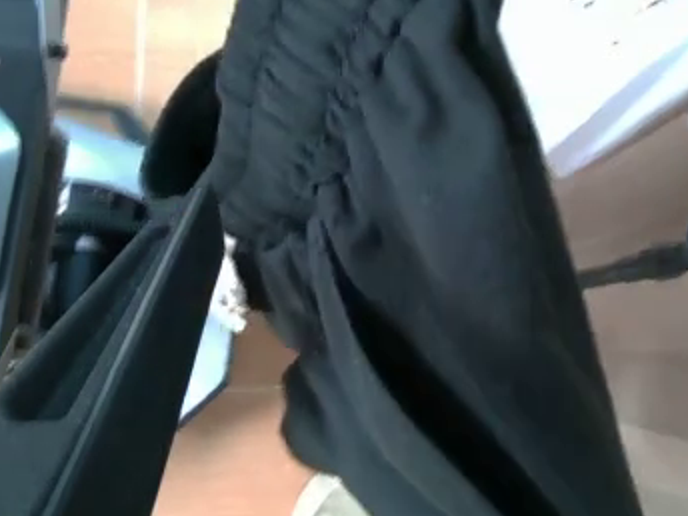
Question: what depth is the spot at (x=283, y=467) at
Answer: 127.5 centimetres

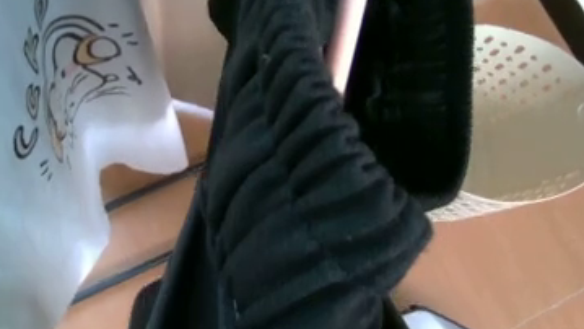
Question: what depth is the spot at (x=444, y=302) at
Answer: 134.9 centimetres

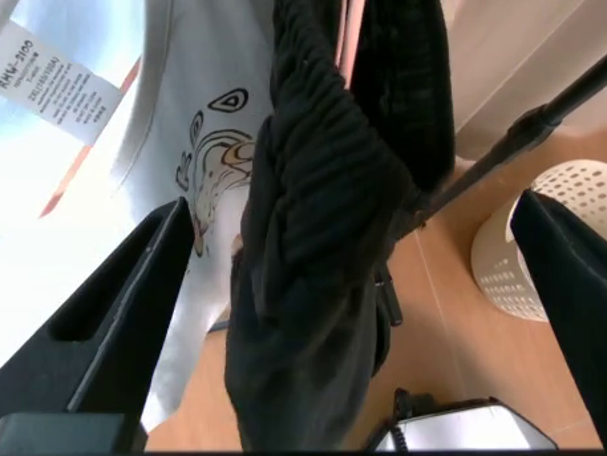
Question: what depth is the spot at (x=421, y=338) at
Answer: 120.0 centimetres

